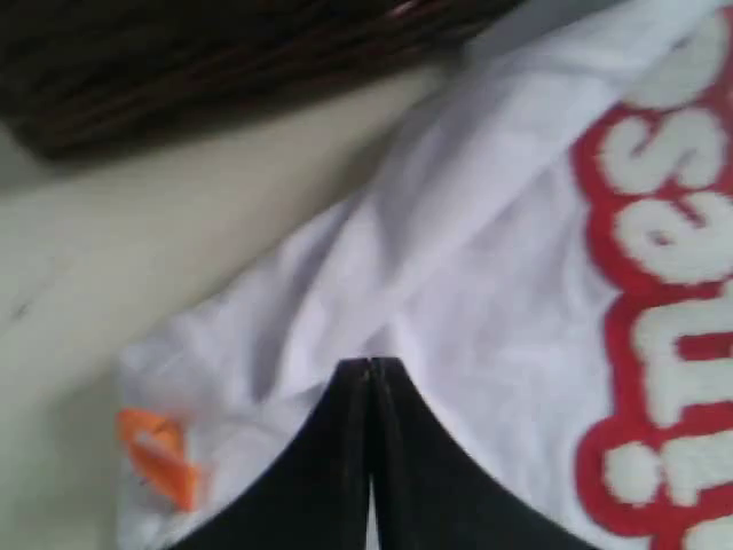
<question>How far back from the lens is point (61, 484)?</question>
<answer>Roughly 0.206m.</answer>
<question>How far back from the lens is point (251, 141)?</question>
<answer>Roughly 0.252m.</answer>
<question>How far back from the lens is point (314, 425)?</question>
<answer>Roughly 0.088m.</answer>
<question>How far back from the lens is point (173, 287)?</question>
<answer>Roughly 0.231m.</answer>
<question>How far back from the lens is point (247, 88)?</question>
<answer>Roughly 0.244m.</answer>
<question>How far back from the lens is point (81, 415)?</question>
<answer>Roughly 0.214m.</answer>
